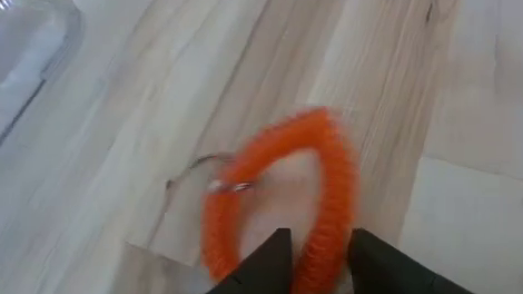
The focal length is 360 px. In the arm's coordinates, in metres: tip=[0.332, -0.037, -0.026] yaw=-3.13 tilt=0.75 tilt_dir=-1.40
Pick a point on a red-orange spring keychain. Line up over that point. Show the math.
Red-orange spring keychain: at (289, 205)
Going straight down, the gripper lands at: (325, 247)
Gap right in the picture ≈ -0.009 m
Gap up in the picture ≈ 0.009 m
Picture right, in the arm's axes = (cos(yaw), sin(yaw)) = (cos(-3.13), sin(-3.13)) = (-1.000, -0.012)
Picture up, in the arm's axes = (-sin(yaw), cos(yaw)) = (0.012, -1.000)
Move = gap right × picture right + gap up × picture up = -0.009 × (-1.000, -0.012) + 0.009 × (0.012, -1.000) = (0.009, -0.009) m
New position = tip + move = (0.332, -0.037) + (0.009, -0.009) = (0.341, -0.046) m
Length of the move = √(0.009² + (-0.009)²) = 0.013 m
Lined up to begin with (within 0.02 m)? 0.013 < 0.02, so yes
